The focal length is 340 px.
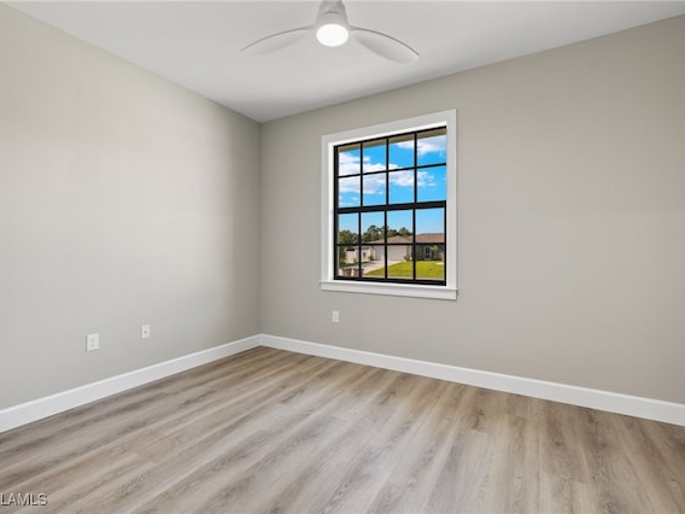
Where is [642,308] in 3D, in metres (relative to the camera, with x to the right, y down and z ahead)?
(2.03, 0.35, 2.29)

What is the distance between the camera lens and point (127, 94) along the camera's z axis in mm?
2827

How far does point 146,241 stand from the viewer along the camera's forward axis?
2.99 meters

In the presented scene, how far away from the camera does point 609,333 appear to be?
2384 millimetres

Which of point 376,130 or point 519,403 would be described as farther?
point 376,130

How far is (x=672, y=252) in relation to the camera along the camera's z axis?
7.24 ft

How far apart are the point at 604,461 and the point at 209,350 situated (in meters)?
3.24

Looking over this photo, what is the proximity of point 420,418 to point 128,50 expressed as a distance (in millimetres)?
3449

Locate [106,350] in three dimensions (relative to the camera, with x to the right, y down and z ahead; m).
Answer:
(-1.82, 0.73, 2.72)

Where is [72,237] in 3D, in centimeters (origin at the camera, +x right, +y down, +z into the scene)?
(-192, -14, 251)

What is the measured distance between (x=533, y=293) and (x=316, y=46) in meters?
2.51

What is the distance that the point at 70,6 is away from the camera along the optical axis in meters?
2.21

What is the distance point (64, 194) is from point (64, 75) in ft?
2.74

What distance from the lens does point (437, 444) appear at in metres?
2.00

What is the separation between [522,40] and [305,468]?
3.13 metres

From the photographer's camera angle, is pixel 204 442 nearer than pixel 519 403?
Yes

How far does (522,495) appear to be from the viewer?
1571 millimetres

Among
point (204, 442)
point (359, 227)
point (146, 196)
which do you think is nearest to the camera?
point (204, 442)

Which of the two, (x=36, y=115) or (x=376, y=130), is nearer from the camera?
(x=36, y=115)

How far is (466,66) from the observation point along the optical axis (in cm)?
284

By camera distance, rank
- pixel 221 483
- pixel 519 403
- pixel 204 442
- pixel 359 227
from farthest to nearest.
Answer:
1. pixel 359 227
2. pixel 519 403
3. pixel 204 442
4. pixel 221 483

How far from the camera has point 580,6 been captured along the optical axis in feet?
6.95

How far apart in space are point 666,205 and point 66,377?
426cm
